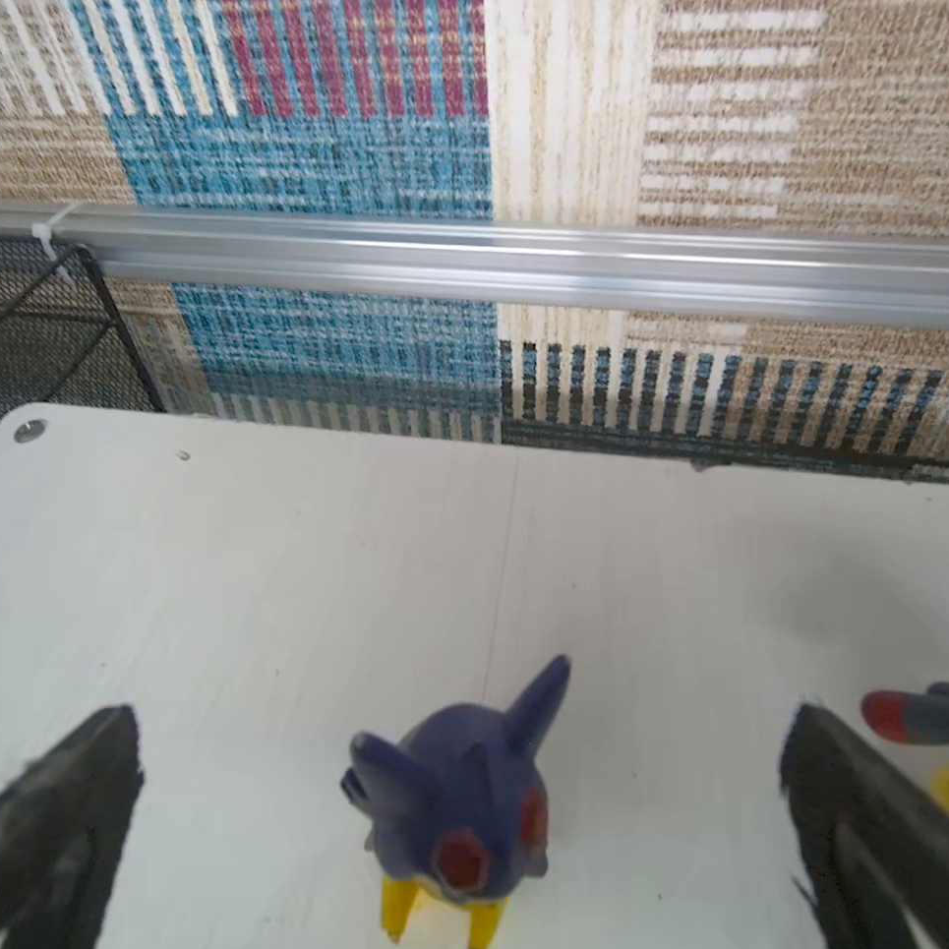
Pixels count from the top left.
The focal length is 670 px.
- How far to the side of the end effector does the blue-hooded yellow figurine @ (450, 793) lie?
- left 0.1 cm
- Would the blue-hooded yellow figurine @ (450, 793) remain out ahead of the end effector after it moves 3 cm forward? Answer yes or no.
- no
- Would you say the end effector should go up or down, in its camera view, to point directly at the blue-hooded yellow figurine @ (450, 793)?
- down
